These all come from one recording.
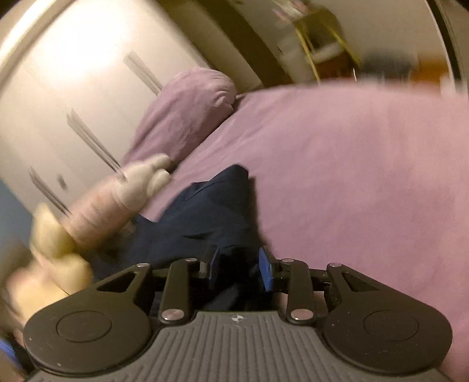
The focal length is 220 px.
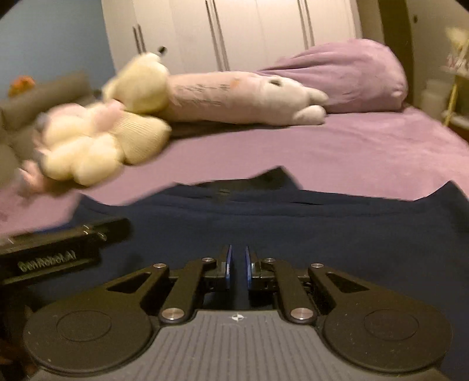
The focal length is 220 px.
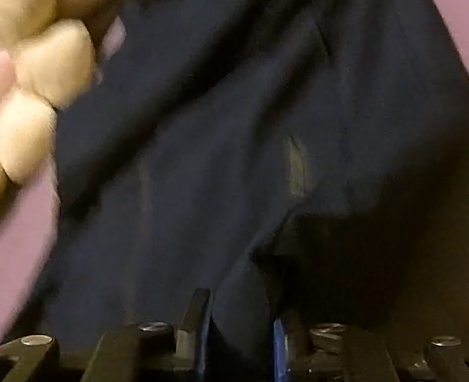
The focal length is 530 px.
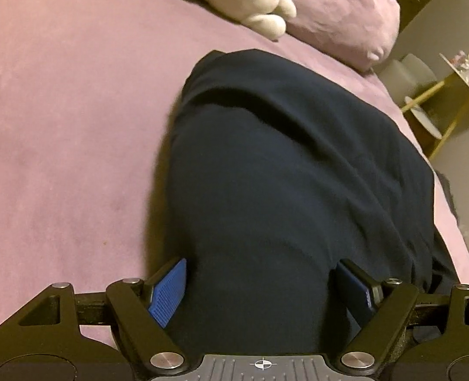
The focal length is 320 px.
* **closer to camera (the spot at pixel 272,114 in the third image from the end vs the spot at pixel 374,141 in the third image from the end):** the spot at pixel 374,141 in the third image from the end
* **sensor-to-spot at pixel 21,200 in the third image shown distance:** 894 millimeters
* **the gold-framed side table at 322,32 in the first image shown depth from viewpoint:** 1435 millimeters
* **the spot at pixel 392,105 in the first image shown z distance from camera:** 217 millimeters
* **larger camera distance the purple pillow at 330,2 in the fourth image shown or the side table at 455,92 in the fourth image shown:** the side table
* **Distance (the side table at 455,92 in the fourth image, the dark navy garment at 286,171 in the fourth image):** 2328 millimeters
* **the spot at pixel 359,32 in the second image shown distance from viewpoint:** 1276 millimeters
